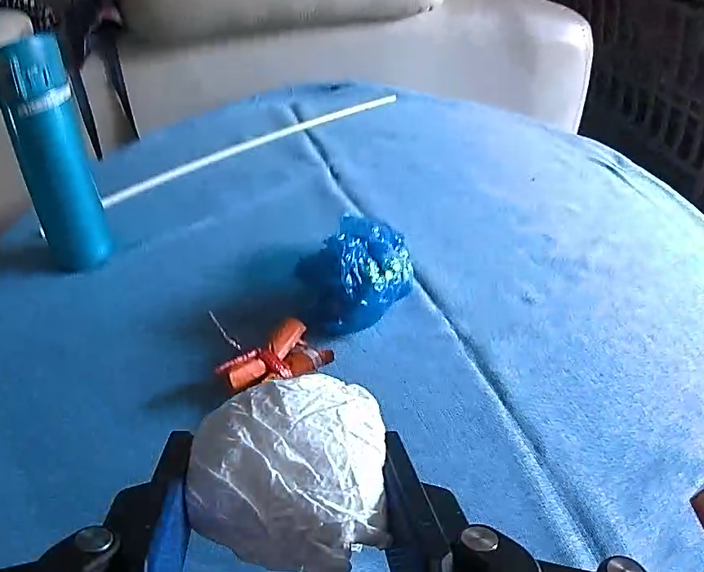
**Point to a cream leather sofa, then give the depth in centimetres.**
column 362, row 10, 72.7 cm

**Locate the round blue-clothed table and estimate the distance from the camera (centimetres).**
column 566, row 279, 42.7 cm

